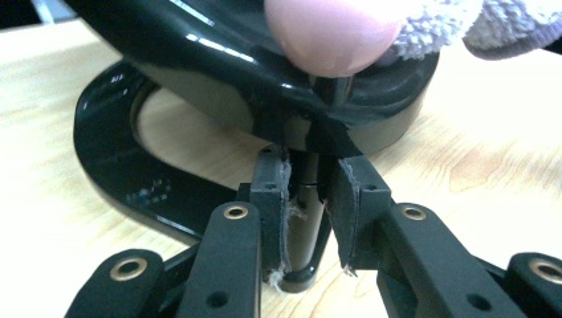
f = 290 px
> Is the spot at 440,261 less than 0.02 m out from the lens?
no
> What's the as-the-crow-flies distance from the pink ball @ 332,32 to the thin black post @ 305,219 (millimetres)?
64 mm
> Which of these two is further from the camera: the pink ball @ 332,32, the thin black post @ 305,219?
the thin black post
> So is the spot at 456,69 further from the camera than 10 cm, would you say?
yes
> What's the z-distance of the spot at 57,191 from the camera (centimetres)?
18.3 cm
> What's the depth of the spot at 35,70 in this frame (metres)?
0.286 m
